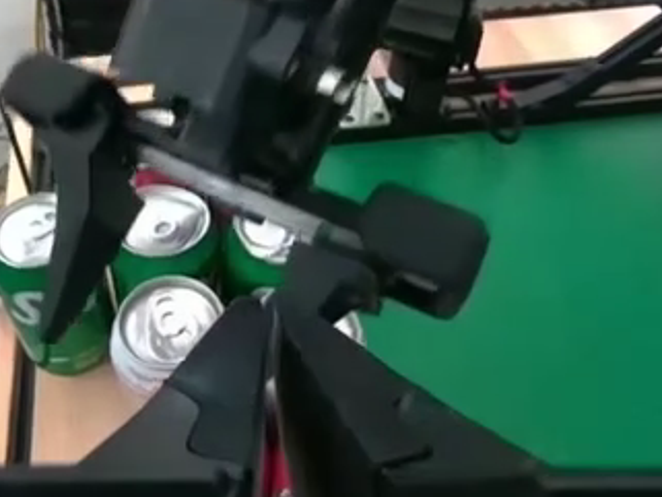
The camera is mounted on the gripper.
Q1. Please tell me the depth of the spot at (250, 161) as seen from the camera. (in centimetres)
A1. 23.1

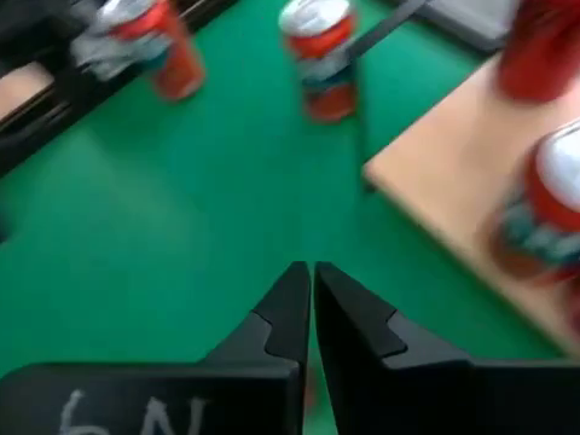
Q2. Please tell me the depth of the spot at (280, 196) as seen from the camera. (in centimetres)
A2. 40.6

